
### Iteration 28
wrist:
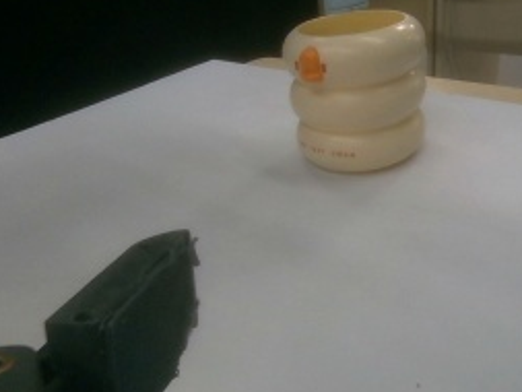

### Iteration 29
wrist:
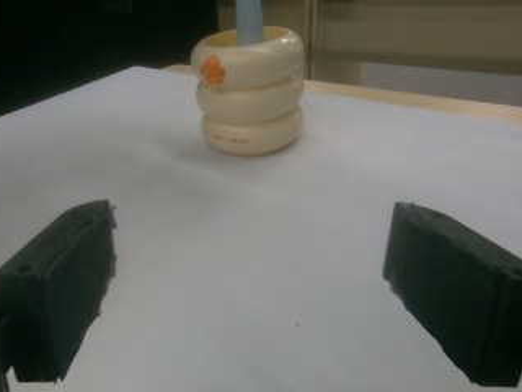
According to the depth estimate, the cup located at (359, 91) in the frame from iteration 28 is 30.3 centimetres from the camera.
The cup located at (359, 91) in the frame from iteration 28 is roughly 9.5 centimetres across.
